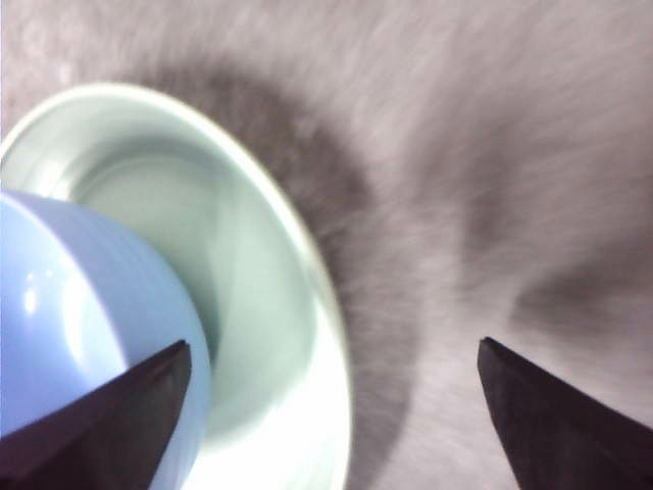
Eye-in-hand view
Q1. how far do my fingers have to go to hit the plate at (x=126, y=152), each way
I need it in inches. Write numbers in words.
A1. left four inches, up one inch, forward four inches

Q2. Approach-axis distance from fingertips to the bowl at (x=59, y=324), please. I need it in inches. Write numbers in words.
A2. three inches

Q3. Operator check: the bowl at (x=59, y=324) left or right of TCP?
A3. left

